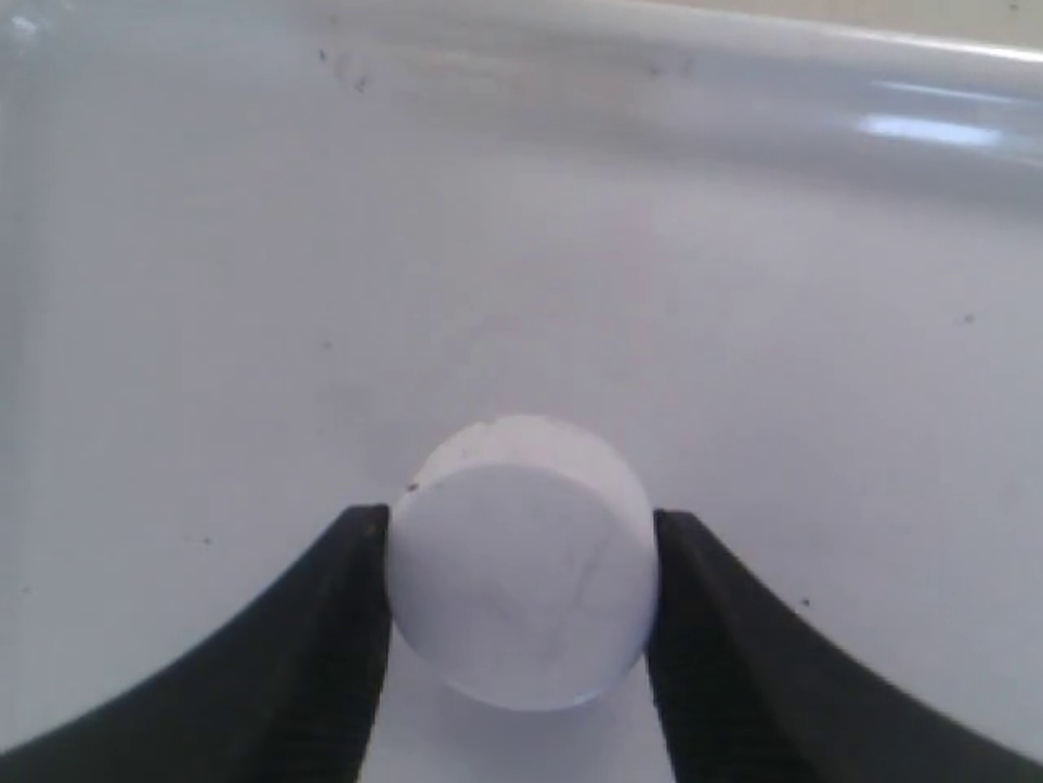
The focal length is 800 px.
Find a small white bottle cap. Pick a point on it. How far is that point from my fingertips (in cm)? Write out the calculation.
Where the fingertips would meet: at (529, 569), depth ≈ 12.0 cm
Small white bottle cap: at (522, 584), depth ≈ 10.1 cm
Forward = object depth − fingertip depth = 10.1 − 12.0 = -1.9 cm
Right of the fingertips ≈ -0.1 cm
Down from the fingertips ≈ -0.3 cm
Distance = √(forward² + right² + down²) = √((-1.9)² + (-0.1)² + (-0.3)²) = 1.9 cm
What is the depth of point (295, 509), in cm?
14.7
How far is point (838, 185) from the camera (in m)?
0.125
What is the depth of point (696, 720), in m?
0.068
